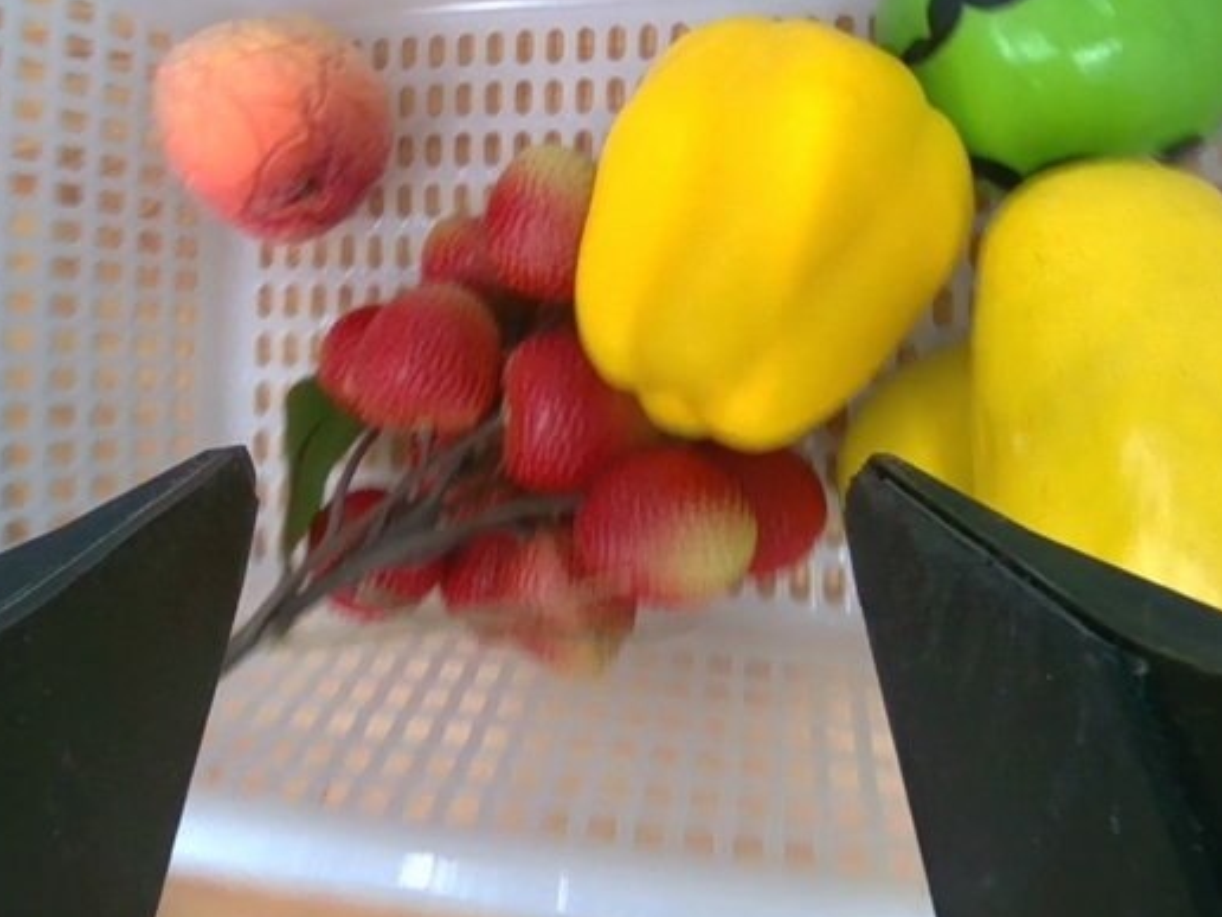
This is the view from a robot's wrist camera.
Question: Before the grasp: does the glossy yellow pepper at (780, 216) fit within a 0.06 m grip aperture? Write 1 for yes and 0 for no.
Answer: 0

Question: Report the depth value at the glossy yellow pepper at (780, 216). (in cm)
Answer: 19.5 cm

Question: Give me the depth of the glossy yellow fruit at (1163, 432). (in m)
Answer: 0.171 m

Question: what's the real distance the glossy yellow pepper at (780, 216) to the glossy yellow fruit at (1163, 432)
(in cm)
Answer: 7.5 cm

